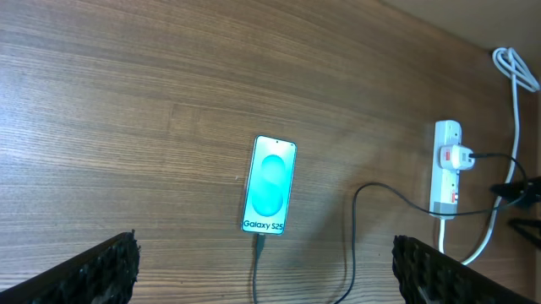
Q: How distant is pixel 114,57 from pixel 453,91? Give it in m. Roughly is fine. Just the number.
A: 0.67
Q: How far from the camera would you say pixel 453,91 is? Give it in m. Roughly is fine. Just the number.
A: 0.62
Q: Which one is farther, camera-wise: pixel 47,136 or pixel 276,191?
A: pixel 276,191
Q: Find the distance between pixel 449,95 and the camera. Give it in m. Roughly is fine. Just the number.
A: 0.61
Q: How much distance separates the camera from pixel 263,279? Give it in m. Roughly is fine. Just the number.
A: 0.42
